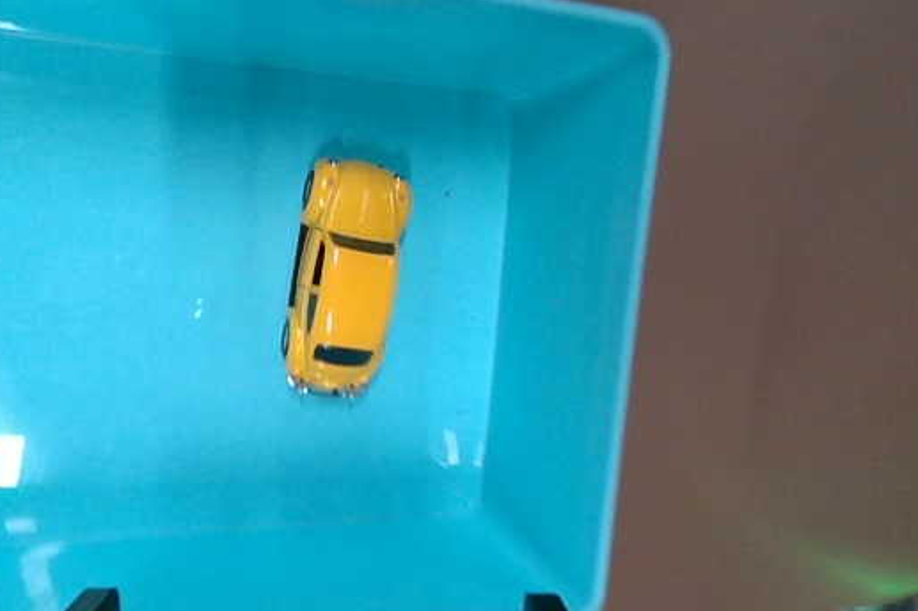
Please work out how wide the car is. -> 48 millimeters
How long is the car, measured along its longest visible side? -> 106 millimeters
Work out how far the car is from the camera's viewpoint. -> 300 millimeters
